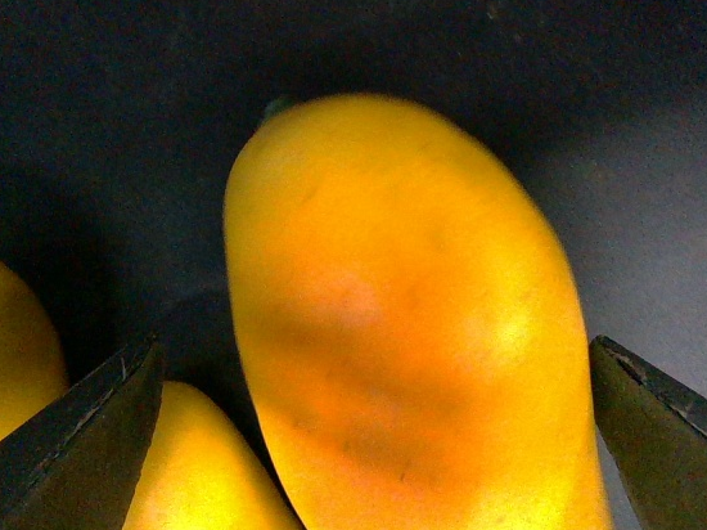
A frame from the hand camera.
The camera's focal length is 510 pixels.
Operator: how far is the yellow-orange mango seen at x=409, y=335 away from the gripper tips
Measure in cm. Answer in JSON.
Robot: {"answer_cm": 2.8}
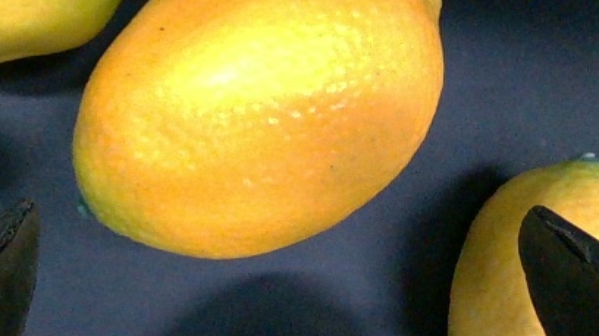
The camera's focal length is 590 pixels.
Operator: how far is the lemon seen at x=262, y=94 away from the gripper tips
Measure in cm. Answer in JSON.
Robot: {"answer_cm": 2.3}
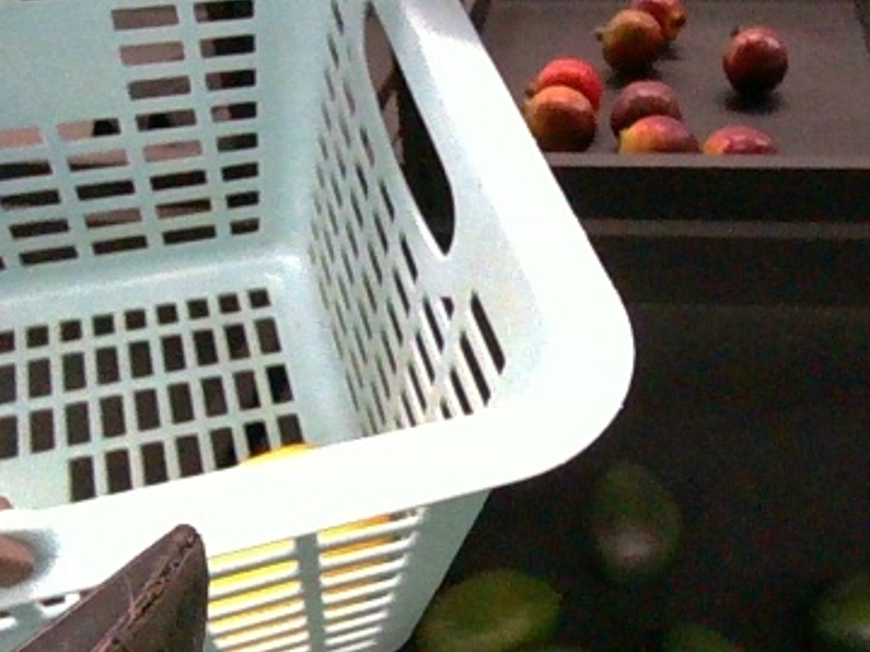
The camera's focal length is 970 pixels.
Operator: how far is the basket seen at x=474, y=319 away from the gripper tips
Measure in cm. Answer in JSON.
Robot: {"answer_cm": 15.7}
